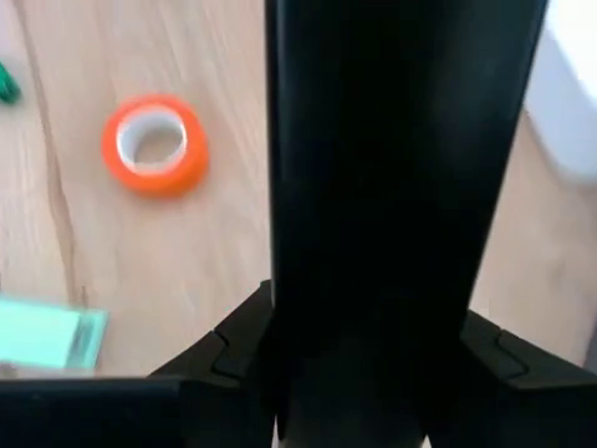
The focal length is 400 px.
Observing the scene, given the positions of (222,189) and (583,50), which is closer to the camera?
(222,189)

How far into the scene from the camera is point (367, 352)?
0.07 metres

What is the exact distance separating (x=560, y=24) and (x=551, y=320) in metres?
0.23

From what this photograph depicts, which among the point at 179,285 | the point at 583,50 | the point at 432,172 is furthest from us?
the point at 583,50

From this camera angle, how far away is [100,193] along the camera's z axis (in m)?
0.26

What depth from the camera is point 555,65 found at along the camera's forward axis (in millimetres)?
242

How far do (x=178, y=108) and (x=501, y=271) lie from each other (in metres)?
0.23

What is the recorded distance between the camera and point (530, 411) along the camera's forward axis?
2.02 inches

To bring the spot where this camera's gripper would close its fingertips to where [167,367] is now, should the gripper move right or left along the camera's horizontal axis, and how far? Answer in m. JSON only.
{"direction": "left", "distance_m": 0.031}

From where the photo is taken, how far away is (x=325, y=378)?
75 millimetres

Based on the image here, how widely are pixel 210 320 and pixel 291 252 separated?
0.640 ft

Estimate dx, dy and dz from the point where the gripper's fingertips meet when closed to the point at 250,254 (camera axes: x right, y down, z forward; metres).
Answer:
(-0.041, 0.001, 0.146)

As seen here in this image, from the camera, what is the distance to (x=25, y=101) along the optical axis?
0.906ft

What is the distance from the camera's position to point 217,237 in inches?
10.11

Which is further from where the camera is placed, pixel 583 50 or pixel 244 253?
pixel 583 50

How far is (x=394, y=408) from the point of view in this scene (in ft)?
0.26

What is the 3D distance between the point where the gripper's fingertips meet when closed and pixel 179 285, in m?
0.16

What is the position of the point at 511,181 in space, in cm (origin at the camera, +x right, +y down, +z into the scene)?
(14.6, -2.9, 27.3)

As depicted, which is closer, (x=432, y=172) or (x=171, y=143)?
(x=432, y=172)

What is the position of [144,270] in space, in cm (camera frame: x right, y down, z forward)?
(-9.6, 2.9, 25.0)

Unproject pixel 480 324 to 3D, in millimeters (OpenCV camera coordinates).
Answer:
(35, 19, 76)

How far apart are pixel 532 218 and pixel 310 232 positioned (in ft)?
0.84

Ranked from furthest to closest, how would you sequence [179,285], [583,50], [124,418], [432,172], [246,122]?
[583,50], [246,122], [179,285], [432,172], [124,418]

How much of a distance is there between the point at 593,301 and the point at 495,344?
0.24 metres

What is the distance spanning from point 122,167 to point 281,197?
0.21m

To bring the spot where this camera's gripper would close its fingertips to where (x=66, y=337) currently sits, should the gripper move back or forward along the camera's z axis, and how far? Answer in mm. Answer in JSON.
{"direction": "forward", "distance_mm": 98}

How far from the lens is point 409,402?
77mm
